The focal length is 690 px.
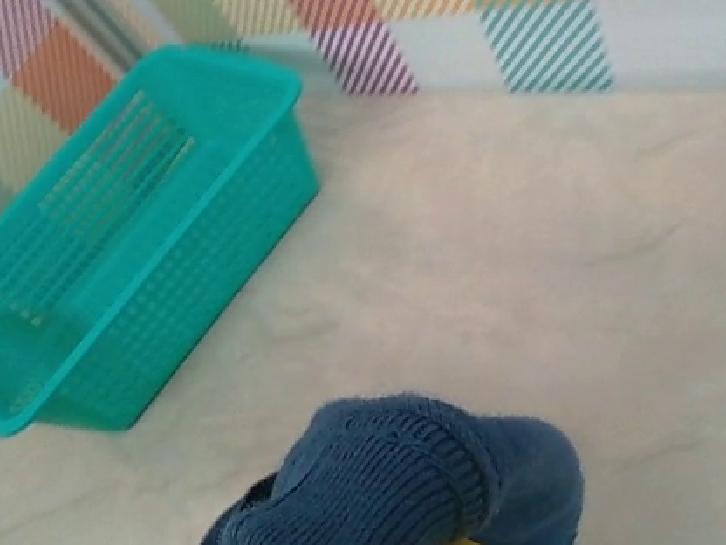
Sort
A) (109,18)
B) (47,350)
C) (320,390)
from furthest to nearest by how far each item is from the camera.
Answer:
(109,18) → (47,350) → (320,390)

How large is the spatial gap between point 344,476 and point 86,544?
20.58 inches

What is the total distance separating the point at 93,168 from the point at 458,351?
0.428 meters

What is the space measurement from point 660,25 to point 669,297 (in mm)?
188

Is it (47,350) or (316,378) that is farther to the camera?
(47,350)

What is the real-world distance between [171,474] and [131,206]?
0.316m

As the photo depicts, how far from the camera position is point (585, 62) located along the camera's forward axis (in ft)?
1.689

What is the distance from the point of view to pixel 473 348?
45.1 cm

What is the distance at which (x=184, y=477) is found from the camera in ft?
1.653

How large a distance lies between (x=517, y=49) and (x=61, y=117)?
0.482 metres

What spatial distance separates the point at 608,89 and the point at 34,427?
0.570m

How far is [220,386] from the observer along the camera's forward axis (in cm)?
53.7

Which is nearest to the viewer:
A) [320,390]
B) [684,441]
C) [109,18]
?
[684,441]

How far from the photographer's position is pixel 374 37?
1.945 feet

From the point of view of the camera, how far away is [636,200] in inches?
17.96

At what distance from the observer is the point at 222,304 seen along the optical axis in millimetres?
577

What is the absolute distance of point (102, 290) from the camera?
68.1 cm

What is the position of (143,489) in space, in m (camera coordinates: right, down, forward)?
(-0.167, 0.166, 0.515)

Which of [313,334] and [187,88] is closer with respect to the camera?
[313,334]

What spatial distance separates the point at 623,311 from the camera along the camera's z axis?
0.416 meters

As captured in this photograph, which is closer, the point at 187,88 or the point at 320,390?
the point at 320,390

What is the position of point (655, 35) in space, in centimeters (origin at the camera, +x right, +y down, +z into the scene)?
(19.8, -16.0, 47.0)

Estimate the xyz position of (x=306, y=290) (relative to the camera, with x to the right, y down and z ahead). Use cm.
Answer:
(-4.6, 1.5, 55.2)
